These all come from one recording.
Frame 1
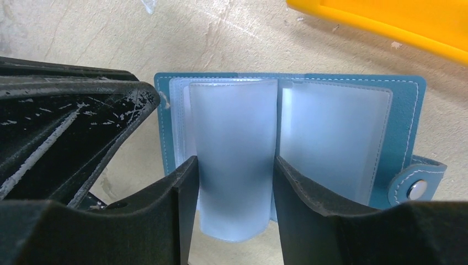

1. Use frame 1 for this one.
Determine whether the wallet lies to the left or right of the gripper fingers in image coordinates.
Right.
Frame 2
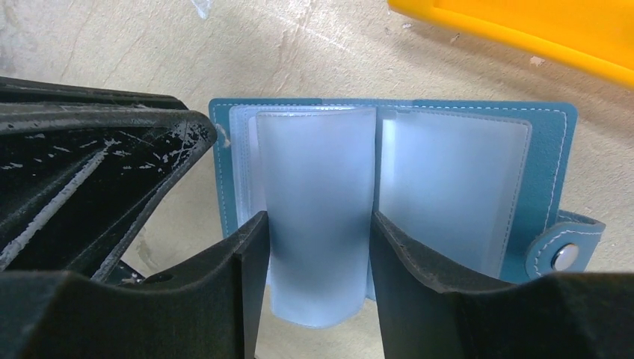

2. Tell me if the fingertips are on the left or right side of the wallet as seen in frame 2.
Left.
